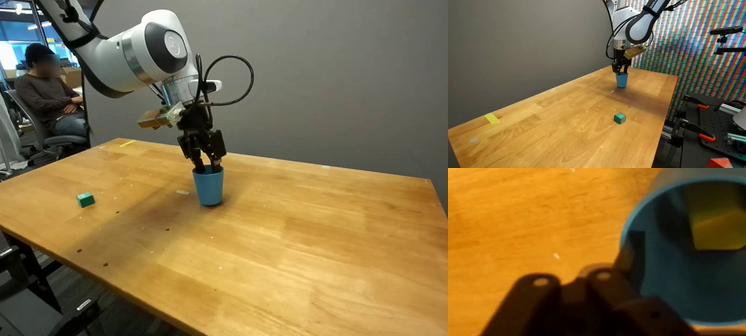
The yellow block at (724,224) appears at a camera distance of 7.4 inches.
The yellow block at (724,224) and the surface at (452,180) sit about 8.7 inches from each other.
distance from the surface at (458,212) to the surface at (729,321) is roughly 9.6 inches
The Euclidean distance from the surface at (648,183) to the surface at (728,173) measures 4.7 inches.
